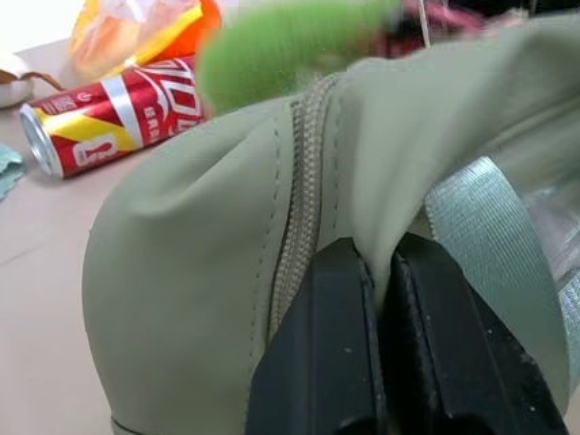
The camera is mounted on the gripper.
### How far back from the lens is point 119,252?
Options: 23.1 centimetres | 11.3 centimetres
11.3 centimetres

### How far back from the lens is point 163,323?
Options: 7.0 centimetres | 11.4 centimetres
11.4 centimetres

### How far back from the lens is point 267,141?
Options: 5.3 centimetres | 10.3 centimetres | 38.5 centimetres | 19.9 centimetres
10.3 centimetres

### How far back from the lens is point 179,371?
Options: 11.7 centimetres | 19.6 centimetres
11.7 centimetres

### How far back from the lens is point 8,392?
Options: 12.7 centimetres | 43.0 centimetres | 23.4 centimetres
23.4 centimetres

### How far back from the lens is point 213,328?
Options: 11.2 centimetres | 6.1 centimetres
11.2 centimetres

